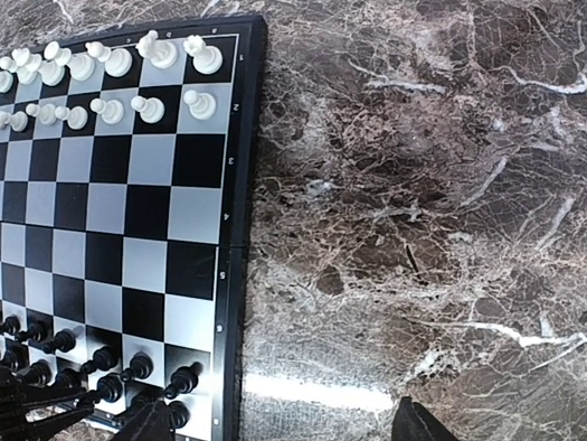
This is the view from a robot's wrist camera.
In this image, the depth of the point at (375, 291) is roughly 21.7cm.
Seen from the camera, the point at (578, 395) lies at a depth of 19.4cm.
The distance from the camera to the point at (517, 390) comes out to 20.2cm.
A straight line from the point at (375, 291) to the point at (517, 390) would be 11.9cm long.
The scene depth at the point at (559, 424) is 19.5cm.
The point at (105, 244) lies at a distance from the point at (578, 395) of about 33.5cm.
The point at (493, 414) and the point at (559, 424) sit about 5.7cm from each other.
